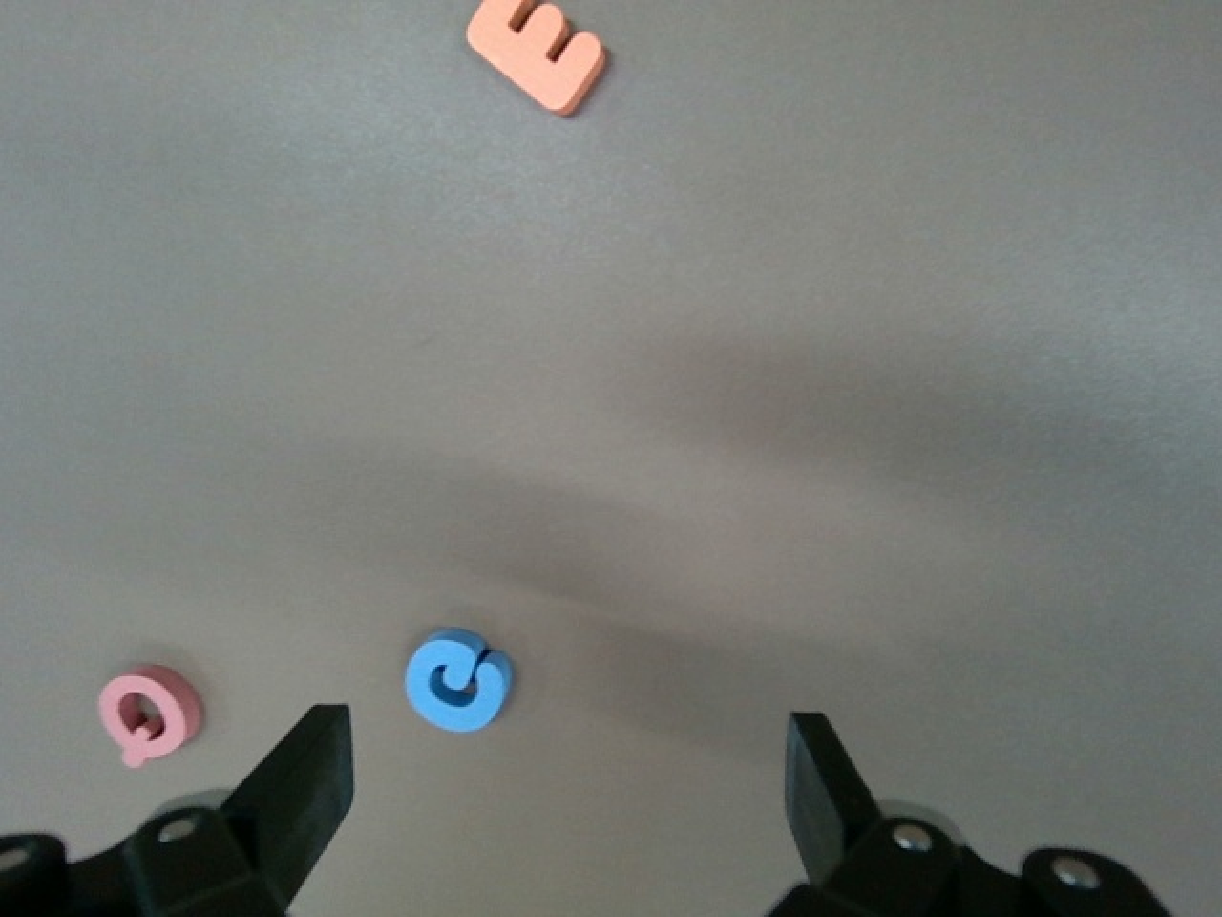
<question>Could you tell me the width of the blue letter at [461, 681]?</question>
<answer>3.2 cm</answer>
